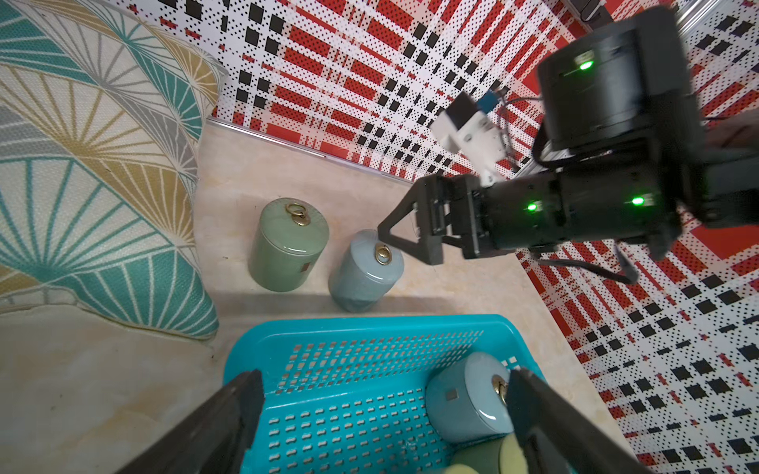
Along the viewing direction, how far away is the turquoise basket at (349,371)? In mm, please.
The camera is 288 mm from the turquoise basket at (349,371).
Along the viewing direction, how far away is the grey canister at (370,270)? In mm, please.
The camera is 329 mm from the grey canister at (370,270).
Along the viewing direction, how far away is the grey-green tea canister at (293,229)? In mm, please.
The camera is 302 mm from the grey-green tea canister at (293,229).
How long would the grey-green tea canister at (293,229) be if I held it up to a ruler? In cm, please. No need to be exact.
11 cm or so.
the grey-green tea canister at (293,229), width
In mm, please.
73 mm or so.
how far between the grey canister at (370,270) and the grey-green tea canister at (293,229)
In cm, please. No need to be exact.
roughly 10 cm
